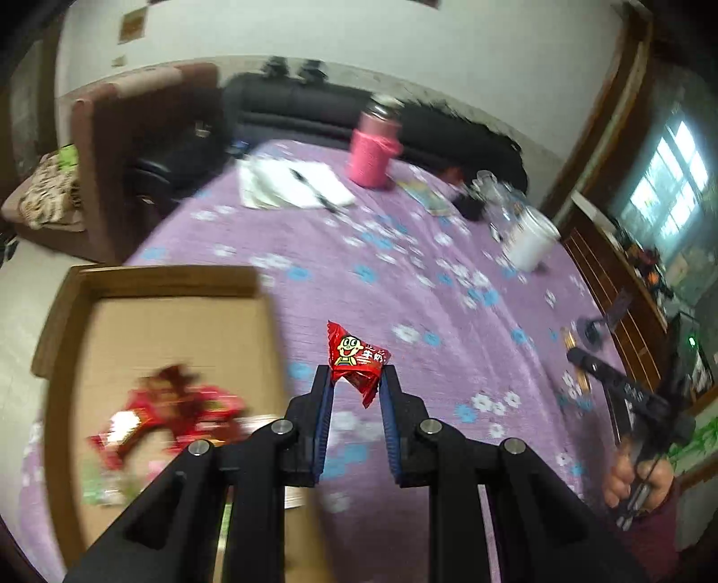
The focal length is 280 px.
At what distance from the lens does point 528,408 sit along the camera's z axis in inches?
10.67

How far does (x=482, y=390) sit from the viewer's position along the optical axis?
0.274 meters

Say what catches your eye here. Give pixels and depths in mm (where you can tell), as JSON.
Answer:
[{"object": "pink-sleeved flask", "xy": [375, 150], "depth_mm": 440}, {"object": "pen", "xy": [324, 200], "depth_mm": 426}, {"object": "purple flowered tablecloth", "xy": [404, 278], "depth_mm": 352}, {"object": "small red candy packet", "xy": [358, 359]}, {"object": "open cardboard box", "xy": [175, 323], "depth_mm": 219}, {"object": "brown chair", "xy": [135, 135]}]

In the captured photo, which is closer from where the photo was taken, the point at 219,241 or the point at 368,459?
the point at 368,459

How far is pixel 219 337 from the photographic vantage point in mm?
229

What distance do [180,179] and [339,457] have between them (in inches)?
47.51

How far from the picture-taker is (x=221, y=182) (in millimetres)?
392

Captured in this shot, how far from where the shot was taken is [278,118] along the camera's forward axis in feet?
3.718

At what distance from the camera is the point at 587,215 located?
39.22 inches

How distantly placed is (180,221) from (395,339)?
0.317 meters

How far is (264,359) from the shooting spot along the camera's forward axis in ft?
0.751

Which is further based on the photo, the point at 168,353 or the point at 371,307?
the point at 371,307

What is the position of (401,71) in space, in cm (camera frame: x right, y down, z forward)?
(25.3, -127.8, 112.7)

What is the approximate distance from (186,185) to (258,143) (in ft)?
1.378

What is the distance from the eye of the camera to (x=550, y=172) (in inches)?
55.51

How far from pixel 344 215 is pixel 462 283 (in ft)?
0.688

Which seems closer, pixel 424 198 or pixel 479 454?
pixel 479 454

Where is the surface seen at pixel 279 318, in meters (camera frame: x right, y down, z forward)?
(-0.077, 0.017, 0.268)
